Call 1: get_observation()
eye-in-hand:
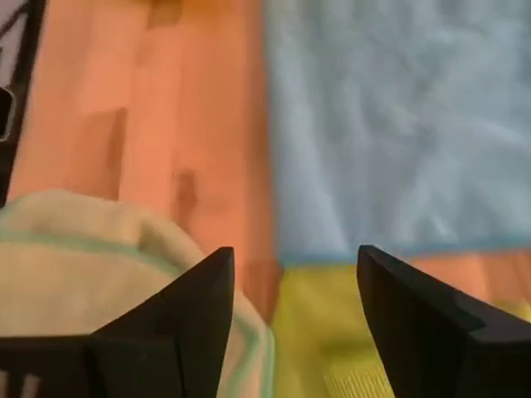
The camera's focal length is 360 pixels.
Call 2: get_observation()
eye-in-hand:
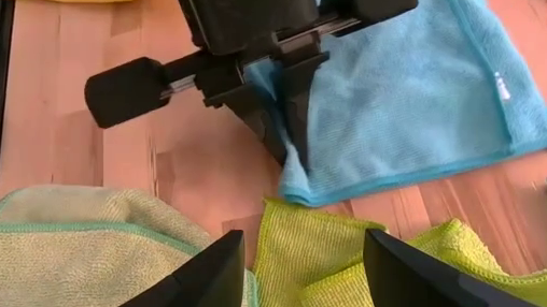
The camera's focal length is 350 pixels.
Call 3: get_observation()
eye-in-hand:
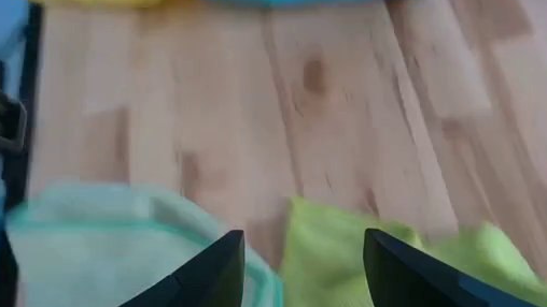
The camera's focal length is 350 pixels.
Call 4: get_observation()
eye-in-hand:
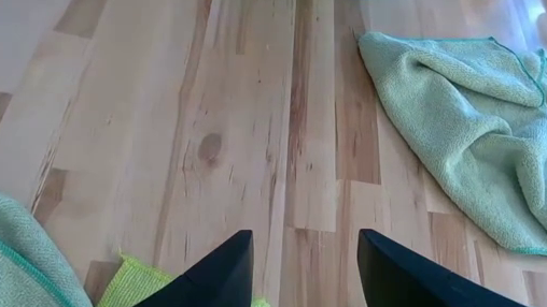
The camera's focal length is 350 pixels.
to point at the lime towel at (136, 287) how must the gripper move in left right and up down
10.2 centimetres to the left, 8.8 centimetres down.

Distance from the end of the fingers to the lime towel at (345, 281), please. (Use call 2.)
9.5 centimetres.

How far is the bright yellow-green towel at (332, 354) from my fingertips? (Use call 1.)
10.2 centimetres.

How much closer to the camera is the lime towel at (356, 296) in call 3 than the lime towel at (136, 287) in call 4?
3.9 centimetres.

